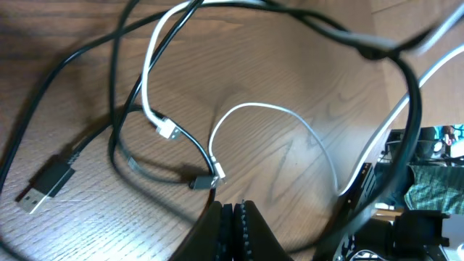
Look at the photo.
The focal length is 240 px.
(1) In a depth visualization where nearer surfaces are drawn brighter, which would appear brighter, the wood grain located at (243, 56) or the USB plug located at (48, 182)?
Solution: the USB plug
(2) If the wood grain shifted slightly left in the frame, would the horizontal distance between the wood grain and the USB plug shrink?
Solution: yes
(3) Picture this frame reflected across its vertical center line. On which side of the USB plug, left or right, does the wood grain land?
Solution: left
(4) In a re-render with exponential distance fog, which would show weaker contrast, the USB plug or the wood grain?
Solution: the wood grain
